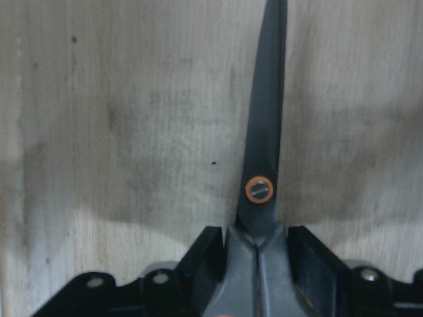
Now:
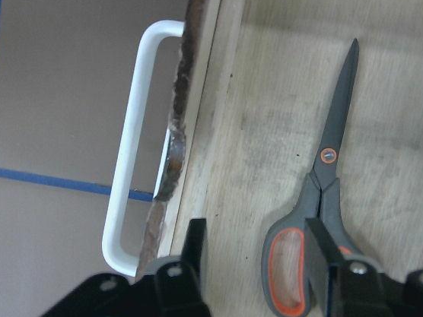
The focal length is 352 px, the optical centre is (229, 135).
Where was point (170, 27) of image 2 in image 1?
out of view
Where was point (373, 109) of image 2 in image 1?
[324, 64]
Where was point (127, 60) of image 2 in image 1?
out of view
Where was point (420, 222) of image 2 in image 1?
[414, 230]
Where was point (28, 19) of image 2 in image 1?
out of view
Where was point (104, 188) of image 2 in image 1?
out of view
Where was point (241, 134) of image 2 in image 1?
[112, 139]
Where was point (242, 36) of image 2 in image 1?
out of view
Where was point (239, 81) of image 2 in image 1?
[89, 49]
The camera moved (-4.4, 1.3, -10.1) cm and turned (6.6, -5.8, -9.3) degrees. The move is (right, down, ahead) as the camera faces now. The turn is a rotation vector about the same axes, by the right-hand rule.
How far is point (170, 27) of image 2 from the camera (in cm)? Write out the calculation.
Match in image 1: out of view, so can't triangulate
Depth by eye: about 22.2 cm
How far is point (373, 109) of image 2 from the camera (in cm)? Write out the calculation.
Match in image 1: (324, 64)
Lens distortion: small
With the camera's turn undone = (324, 64) rotated by (-6.6, 5.8, 9.3) degrees = (369, 123)
Disparity in y = 123 - 109 = 14 px
Pixels from centre = 123 - 135 = -12 px
Depth = (focal length * move down - pixels from centre * move ahead) / disparity = (352 * 1.3 - (-12) * (-10.1)) / 14 = (457.6 - 121.2) / 14 = 336.4 / 14 = 24.0 cm
